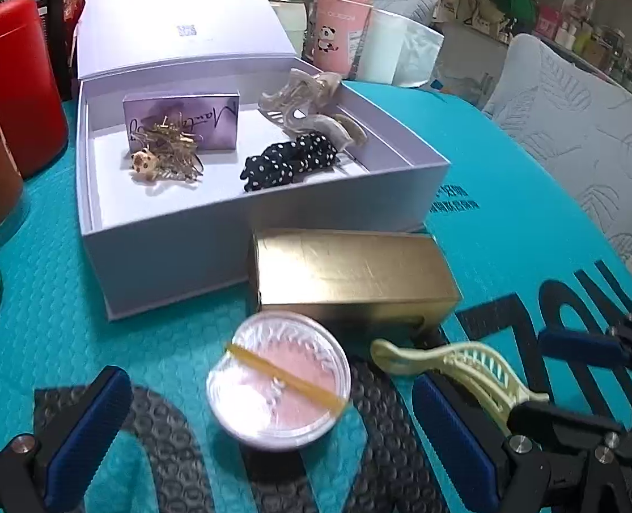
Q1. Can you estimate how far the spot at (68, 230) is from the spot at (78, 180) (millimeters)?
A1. 70 mm

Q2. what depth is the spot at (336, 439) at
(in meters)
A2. 0.140 m

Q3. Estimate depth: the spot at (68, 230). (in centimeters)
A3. 18.5 cm

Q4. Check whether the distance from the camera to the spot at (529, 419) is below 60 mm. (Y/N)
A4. N

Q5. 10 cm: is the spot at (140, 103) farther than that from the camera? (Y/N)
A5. Y

